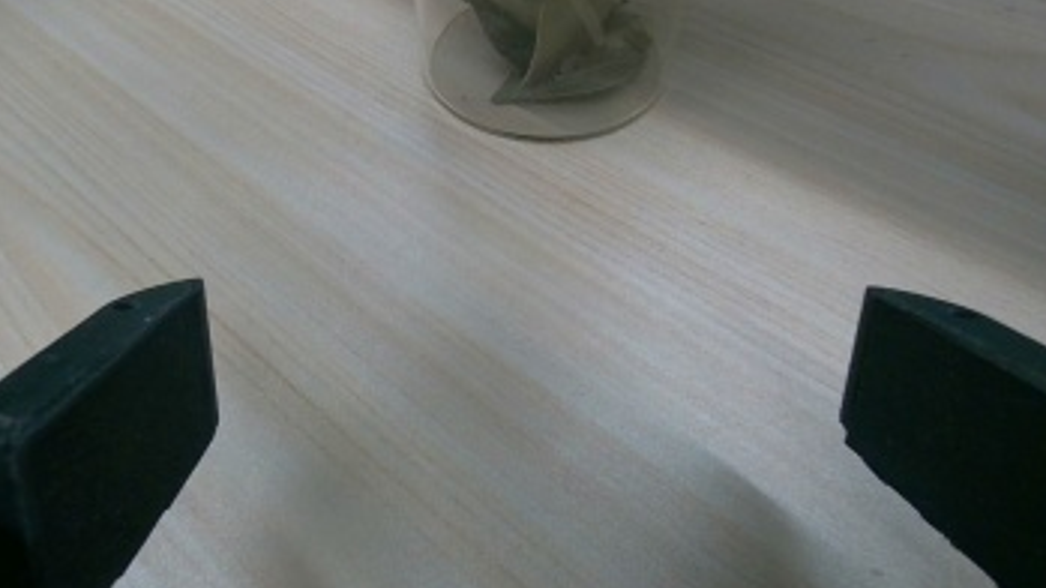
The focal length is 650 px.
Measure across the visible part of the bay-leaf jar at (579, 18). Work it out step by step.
Real size ≈ 6.2 cm
Endpoints: (421, 18), (678, 18)
Size in pixels = 678 − 421 = 257 px
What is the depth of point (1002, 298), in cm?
12.9
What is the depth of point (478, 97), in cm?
16.3
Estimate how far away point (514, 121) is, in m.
0.16
